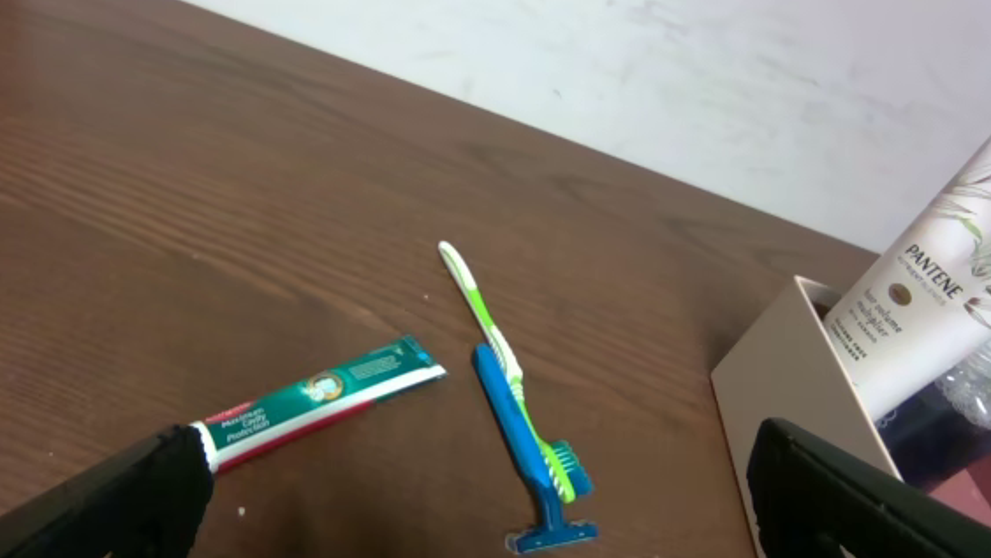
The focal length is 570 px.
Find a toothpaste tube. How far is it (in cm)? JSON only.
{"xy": [275, 418], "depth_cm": 24.0}
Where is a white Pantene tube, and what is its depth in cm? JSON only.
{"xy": [937, 298], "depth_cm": 24.9}
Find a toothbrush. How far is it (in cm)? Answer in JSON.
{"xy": [564, 469], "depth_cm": 27.4}
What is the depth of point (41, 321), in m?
0.262
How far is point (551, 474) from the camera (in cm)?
26.4
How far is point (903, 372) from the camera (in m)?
0.264
